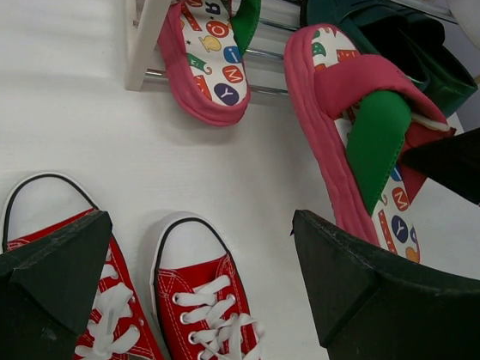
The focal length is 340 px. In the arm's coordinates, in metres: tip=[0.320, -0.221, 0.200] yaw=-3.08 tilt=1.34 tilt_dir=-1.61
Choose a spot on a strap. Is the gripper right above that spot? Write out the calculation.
Strap: at (245, 21)
Going straight down, the gripper lands at: (128, 276)
Error right in the picture ≈ 0.086 m
Error up in the picture ≈ 0.267 m
Picture right, in the arm's axes = (cos(yaw), sin(yaw)) = (cos(-3.08), sin(-3.08)) = (-0.998, -0.062)
Picture up, in the arm's axes = (-sin(yaw), cos(yaw)) = (0.062, -0.998)
Move = error right × picture right + error up × picture up = 0.086 × (-0.998, -0.062) + 0.267 × (0.062, -0.998) = (-0.069, -0.272) m
Target = tip + move = (0.320, -0.221) + (-0.069, -0.272) = (0.251, -0.493) m
Distance to move = √((-0.069)² + (-0.272)²) = 0.281 m
Lined up (within 0.02 m)? 0.281 ≥ 0.02, so no
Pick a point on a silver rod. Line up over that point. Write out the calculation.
Silver rod: at (155, 74)
Going straight down, the gripper lands at: (128, 276)
Error right in the picture ≈ 0.003 m
Error up in the picture ≈ 0.212 m
Picture right, in the arm's axes = (cos(yaw), sin(yaw)) = (cos(-3.08), sin(-3.08)) = (-0.998, -0.062)
Picture up, in the arm's axes = (-sin(yaw), cos(yaw)) = (0.062, -0.998)
Move = error right × picture right + error up × picture up = 0.003 × (-0.998, -0.062) + 0.212 × (0.062, -0.998) = (0.010, -0.212) m
Target = tip + move = (0.320, -0.221) + (0.010, -0.212) = (0.330, -0.433) m
Distance to move = √(0.010² + (-0.212)²) = 0.212 m
Lined up already (within 0.02 m)? 0.212 ≥ 0.02, so no
